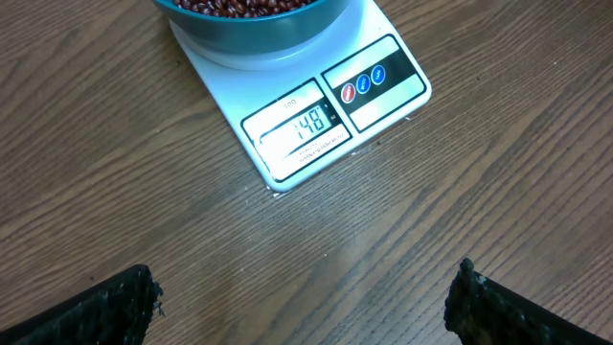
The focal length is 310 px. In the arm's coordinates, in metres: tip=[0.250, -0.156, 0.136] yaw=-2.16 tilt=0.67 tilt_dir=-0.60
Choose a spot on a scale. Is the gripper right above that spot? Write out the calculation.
Scale: at (309, 97)
Going straight down, the gripper lands at: (304, 258)
Offset right in the image ≈ 0.002 m
Offset up in the image ≈ 0.120 m
Image right, in the arm's axes = (cos(yaw), sin(yaw)) = (cos(-2.16), sin(-2.16)) = (-0.556, -0.831)
Image up, in the arm's axes = (-sin(yaw), cos(yaw)) = (0.831, -0.556)
Move = offset right × image right + offset up × image up = 0.002 × (-0.556, -0.831) + 0.120 × (0.831, -0.556) = (0.099, -0.068) m
New position = tip + move = (0.250, -0.156) + (0.099, -0.068) = (0.349, -0.224) m
Length of the move = √(0.099² + (-0.068)²) = 0.120 m
Lined up (within 0.02 m)? 0.120 ≥ 0.02, so no
